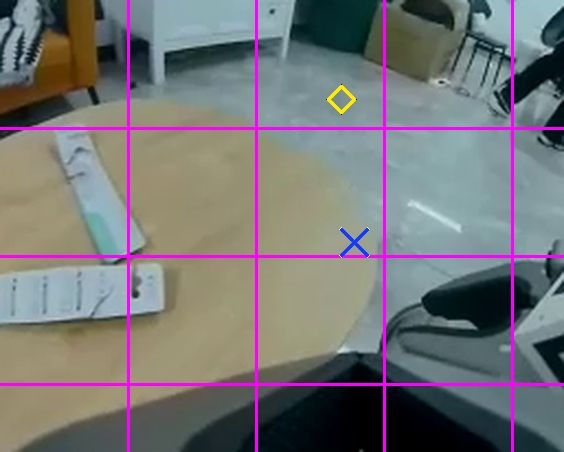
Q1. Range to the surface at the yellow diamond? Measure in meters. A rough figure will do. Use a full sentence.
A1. The surface at the yellow diamond is at a depth of 1.7 metres.

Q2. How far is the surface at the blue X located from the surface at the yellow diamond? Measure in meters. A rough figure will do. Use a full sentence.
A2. The distance separating the surface at the blue X and the surface at the yellow diamond is roughly 1.6 metres.

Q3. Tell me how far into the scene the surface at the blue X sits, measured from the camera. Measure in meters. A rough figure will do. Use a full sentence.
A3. The distance between the lens and the surface at the blue X is 0.4 metres.

